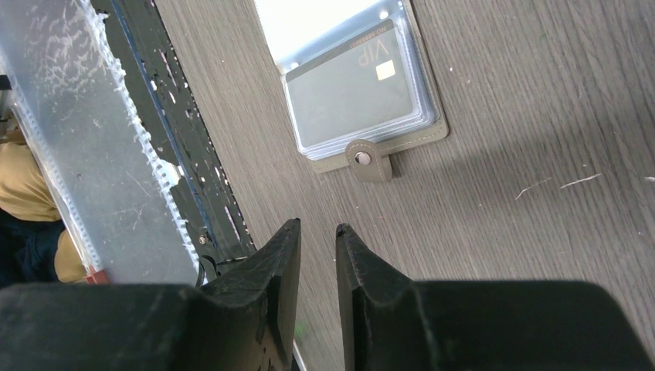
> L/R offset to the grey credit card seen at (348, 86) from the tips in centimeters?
right: 1.9 centimeters
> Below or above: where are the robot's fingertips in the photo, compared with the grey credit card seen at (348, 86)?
below
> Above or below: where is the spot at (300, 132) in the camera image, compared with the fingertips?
above
